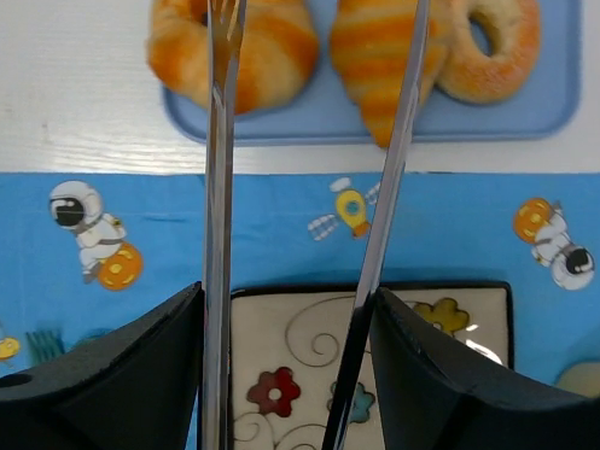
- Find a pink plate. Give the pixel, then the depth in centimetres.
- I don't see any pink plate in this image.
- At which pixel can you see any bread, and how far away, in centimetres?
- [380, 35], 28.6 centimetres
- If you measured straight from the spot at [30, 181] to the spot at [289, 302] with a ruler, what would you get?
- 20.1 centimetres
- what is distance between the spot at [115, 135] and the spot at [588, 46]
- 36.2 centimetres
